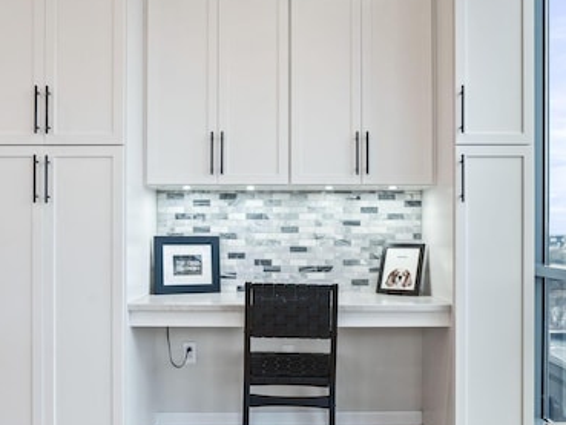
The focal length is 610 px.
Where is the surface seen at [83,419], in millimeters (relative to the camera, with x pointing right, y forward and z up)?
(-907, 2756, -943)

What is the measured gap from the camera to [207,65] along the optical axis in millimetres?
3134

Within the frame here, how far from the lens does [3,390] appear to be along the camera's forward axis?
9.08 ft

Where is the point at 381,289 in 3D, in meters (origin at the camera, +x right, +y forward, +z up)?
(0.53, 3.29, -0.42)

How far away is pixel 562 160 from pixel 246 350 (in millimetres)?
1739

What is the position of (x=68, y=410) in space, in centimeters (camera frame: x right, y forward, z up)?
(-98, 276, -90)

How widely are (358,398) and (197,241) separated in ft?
4.13

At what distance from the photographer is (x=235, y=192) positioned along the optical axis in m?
3.43

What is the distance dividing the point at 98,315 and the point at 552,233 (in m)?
2.20

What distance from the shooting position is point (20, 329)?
278 centimetres

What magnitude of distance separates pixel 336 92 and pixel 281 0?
544mm

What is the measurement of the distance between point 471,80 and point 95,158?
1.76 metres

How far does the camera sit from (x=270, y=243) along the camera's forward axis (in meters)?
3.41

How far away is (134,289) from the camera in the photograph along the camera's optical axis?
2.95 meters

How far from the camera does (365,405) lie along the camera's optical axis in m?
3.40

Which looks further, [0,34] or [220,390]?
[220,390]

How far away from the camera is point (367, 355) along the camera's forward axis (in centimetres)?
343

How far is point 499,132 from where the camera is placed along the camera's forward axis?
9.21 feet

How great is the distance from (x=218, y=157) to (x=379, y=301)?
1.08 meters

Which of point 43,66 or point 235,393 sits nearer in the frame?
point 43,66
